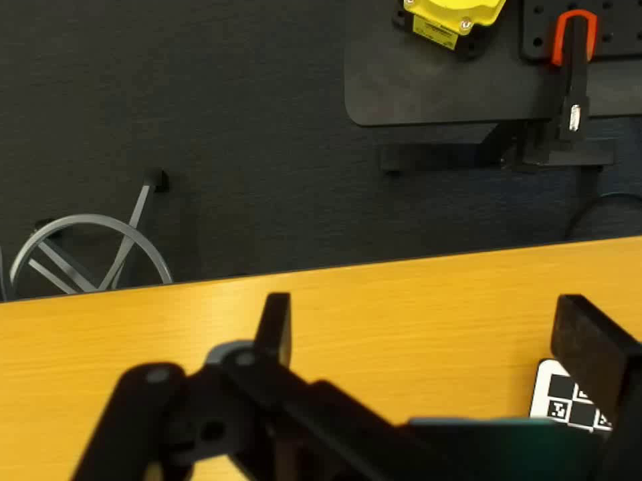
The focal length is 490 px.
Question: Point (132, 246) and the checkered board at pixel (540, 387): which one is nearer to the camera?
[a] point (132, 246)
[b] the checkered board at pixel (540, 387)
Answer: [b]

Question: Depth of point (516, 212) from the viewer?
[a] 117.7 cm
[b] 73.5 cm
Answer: [a]

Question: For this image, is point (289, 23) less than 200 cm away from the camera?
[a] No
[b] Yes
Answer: [b]

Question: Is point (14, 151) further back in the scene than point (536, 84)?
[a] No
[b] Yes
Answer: [b]

